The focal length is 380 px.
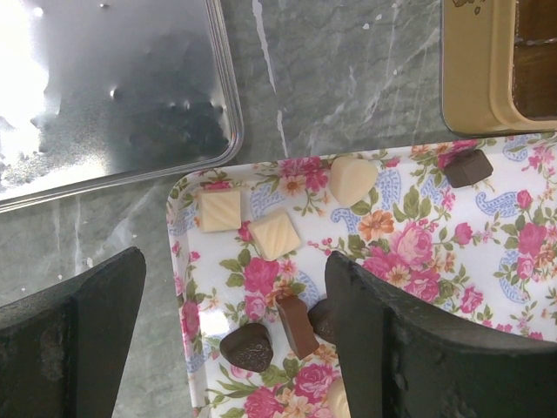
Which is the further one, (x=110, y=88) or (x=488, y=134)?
(x=488, y=134)

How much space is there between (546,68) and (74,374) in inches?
10.99

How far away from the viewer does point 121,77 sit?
0.714 feet

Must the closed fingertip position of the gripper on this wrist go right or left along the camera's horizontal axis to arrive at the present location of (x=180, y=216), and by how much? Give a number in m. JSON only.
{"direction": "left", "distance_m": 0.042}

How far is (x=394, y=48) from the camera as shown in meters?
0.257

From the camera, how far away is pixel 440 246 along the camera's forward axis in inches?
10.75

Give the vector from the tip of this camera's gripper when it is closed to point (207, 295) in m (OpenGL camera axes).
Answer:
(-0.028, -0.038, -0.092)

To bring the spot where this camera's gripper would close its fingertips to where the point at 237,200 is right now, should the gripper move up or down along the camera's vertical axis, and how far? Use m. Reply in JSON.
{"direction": "up", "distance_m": 0.023}

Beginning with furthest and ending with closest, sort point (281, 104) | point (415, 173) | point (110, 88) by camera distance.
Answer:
1. point (415, 173)
2. point (281, 104)
3. point (110, 88)

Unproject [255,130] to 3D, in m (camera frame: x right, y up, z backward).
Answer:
(-0.015, 0.050, -0.241)

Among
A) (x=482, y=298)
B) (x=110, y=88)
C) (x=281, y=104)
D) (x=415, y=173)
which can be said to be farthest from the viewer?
(x=482, y=298)

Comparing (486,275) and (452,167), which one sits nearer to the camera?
(452,167)

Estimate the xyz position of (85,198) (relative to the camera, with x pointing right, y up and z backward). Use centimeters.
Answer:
(-11.9, 0.6, -22.2)

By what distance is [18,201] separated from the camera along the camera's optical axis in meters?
0.211

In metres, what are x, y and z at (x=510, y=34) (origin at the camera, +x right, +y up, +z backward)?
(0.125, 0.095, -0.213)

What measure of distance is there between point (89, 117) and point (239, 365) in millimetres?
178

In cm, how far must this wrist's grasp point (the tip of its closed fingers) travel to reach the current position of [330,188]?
11.2

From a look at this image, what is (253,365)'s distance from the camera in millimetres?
236

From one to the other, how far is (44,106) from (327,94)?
6.86 inches

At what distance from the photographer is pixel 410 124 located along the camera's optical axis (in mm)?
264

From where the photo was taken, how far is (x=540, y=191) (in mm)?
288

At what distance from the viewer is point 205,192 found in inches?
8.86

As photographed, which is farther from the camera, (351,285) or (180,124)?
(180,124)

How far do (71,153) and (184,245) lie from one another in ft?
0.286

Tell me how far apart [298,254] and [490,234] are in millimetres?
143

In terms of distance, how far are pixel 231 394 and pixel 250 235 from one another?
11.0 centimetres

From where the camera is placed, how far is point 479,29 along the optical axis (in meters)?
0.235
